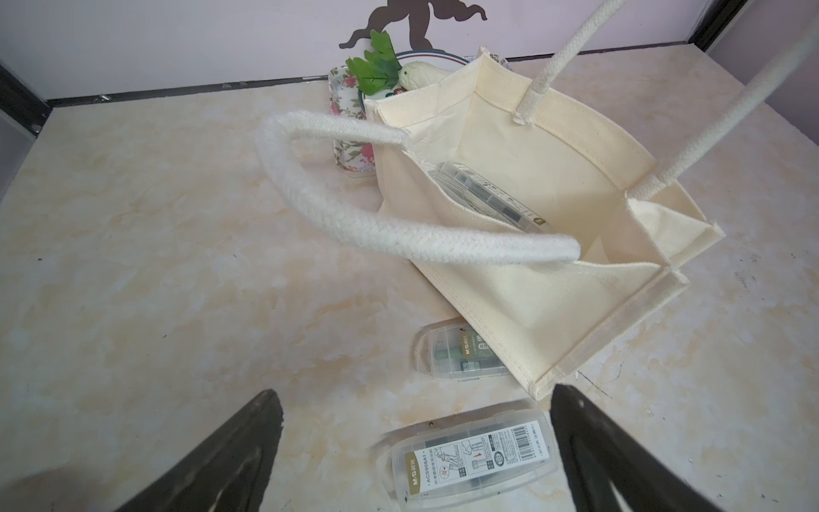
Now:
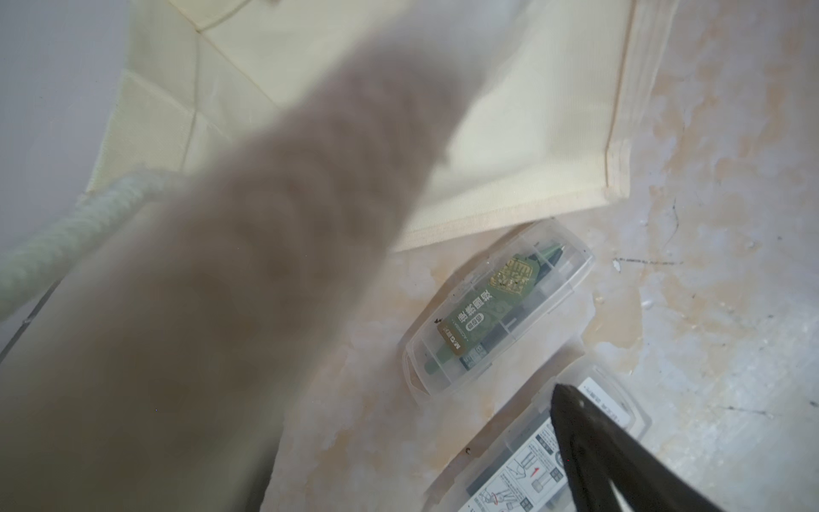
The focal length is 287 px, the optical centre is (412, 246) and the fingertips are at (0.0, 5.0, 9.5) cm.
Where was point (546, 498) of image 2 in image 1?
[476, 475]
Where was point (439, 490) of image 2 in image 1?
[397, 436]
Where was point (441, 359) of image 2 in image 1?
[451, 353]
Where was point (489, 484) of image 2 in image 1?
[444, 446]
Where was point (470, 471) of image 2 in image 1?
[431, 433]
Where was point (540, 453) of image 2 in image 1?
[486, 446]
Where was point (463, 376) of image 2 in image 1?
[456, 372]
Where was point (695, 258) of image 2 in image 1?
[619, 399]
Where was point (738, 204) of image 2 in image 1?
[652, 387]
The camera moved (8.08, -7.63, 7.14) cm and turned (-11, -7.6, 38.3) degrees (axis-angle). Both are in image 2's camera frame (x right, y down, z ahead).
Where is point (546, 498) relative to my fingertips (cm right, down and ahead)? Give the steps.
Same point in image 1: (476, 475)
Lens distortion: small
Corrected for the turn = (476, 475) rotated by (11, 7.6, -38.3) degrees = (614, 318)
Parallax in y = 318 - 498 = -180 px
Pixels from centre = 318 - 246 = 72 px
Depth = (focal length * move down - pixels from centre * move ahead) / parallax = (287 * (-7.63) - 72 * 7.14) / (-180) = (-2189.81 - 514.08) / (-180) = -2703.89 / (-180) = 15.0 cm
Right of the camera: about 7.0 cm
Down from the camera: about 12.4 cm
Offset = (right, down, depth) - fingertips = (7.0, 12.4, 15.0) - (0.0, 5.0, 9.5) = (7.0, 7.4, 5.5) cm
Between the fingers? no
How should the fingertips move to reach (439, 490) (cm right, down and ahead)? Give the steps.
Same point in image 1: (397, 436)
Lens distortion: small
Corrected for the turn = (397, 436) rotated by (11, 7.6, -38.3) degrees = (528, 332)
Parallax in y = 332 - 490 = -158 px
Pixels from centre = 332 - 246 = 86 px
Depth = (focal length * move down - pixels from centre * move ahead) / parallax = (287 * (-7.63) - 86 * 7.14) / (-158) = (-2189.81 - 614.04) / (-158) = -2803.85 / (-158) = 17.7 cm
Right of the camera: about 1.7 cm
Down from the camera: about 14.1 cm
Offset = (right, down, depth) - fingertips = (1.7, 14.1, 17.7) - (0.0, 5.0, 9.5) = (1.7, 9.1, 8.2) cm
Between the fingers? no
